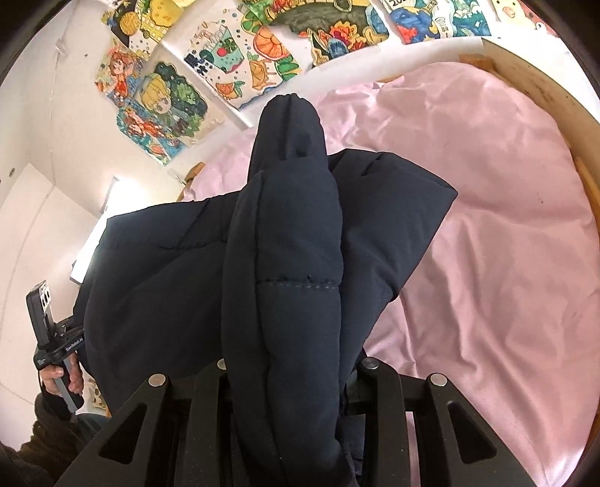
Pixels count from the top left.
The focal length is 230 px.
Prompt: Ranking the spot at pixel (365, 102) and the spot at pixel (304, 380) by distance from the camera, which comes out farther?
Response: The spot at pixel (365, 102), I'd say.

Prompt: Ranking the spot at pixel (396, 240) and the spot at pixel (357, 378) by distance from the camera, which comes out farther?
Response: The spot at pixel (396, 240), I'd say.

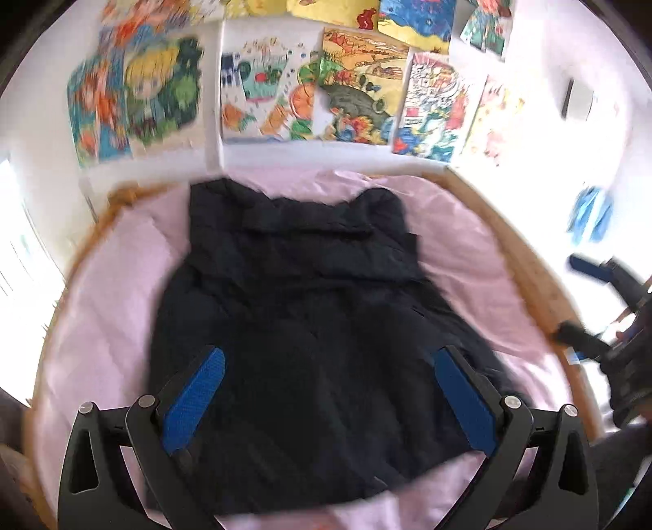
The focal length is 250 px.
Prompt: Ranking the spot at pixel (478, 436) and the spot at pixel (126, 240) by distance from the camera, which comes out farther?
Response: The spot at pixel (126, 240), I'd say.

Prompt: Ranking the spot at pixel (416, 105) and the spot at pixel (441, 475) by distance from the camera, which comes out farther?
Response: The spot at pixel (416, 105), I'd say.

